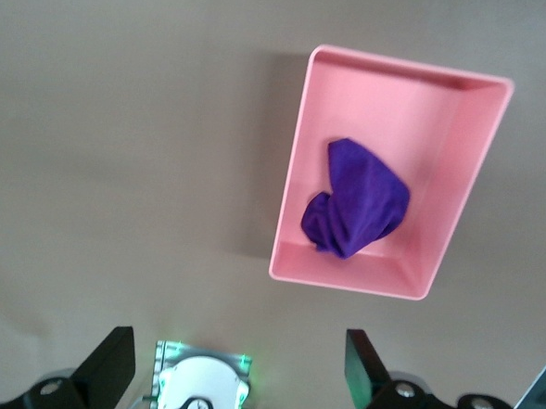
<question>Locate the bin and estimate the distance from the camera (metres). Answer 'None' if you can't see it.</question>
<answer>(474, 158), 0.464 m</answer>
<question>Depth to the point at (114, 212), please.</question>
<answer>~0.599 m</answer>
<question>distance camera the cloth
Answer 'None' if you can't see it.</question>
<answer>~0.530 m</answer>
